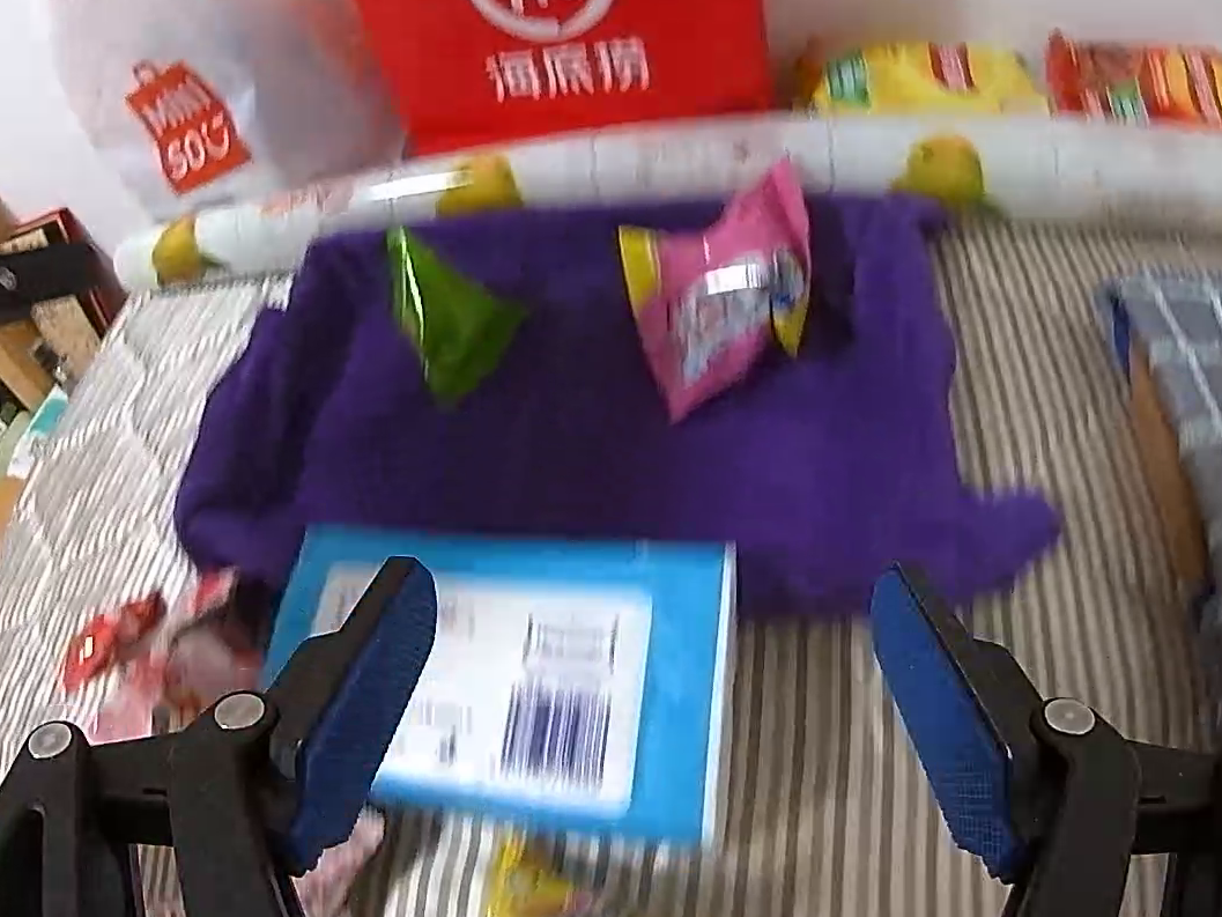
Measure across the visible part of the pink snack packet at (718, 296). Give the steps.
Actual size ≈ 8.6 cm
Edge pixels: (636, 331), (811, 257)
Size in pixels = √((811 − 636)² + (331 − 257)²) = 190 px
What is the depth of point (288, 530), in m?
0.263
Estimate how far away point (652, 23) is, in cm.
34.1
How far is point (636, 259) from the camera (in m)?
0.343
